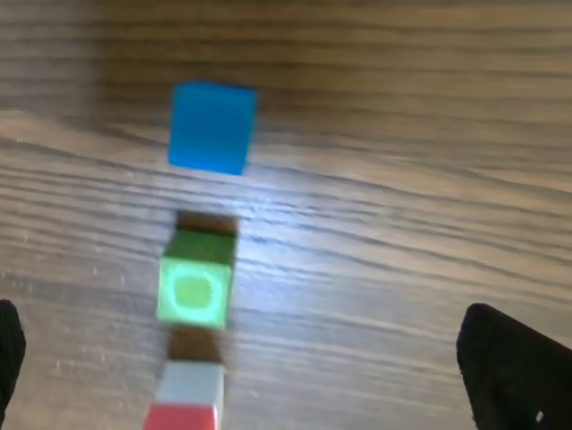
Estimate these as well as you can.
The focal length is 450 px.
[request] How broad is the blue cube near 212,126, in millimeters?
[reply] roughly 27 mm
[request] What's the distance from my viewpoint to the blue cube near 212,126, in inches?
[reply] roughly 5.8 in
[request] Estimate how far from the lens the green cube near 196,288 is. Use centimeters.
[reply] roughly 16.5 cm
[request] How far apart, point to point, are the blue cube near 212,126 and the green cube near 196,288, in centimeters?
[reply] roughly 6.0 cm
